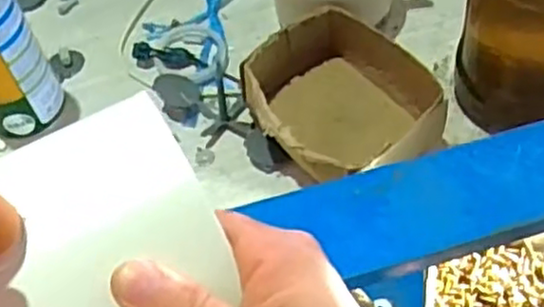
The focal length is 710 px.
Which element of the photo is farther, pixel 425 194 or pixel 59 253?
pixel 425 194

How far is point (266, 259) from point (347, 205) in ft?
0.26

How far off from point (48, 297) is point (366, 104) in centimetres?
36.2

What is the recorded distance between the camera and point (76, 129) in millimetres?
291

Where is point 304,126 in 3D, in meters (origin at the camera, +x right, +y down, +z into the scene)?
(0.026, -0.021, 0.557)

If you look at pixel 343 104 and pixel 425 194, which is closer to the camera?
pixel 425 194

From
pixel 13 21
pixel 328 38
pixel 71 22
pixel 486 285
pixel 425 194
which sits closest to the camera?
pixel 425 194

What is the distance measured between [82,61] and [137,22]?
62 mm

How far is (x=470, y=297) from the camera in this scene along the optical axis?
430mm

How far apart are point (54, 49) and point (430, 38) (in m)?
0.33

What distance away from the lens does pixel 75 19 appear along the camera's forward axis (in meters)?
0.67

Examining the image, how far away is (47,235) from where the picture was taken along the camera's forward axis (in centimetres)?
25.2

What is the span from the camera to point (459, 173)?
319mm

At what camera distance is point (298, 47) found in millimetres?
558

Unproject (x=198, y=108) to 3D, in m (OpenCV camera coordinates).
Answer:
(-0.060, -0.037, 0.586)

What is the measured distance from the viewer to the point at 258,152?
1.786ft

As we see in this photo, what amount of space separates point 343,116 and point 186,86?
5.21 inches

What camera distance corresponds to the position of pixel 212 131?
56.8 centimetres

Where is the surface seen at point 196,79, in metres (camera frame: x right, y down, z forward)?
(-0.064, -0.063, 0.607)

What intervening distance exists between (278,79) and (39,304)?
346mm

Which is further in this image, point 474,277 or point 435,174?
point 474,277

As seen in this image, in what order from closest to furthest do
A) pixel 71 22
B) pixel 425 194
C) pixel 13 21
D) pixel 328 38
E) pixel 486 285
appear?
pixel 425 194, pixel 486 285, pixel 13 21, pixel 328 38, pixel 71 22

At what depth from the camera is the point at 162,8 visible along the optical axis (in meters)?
0.66
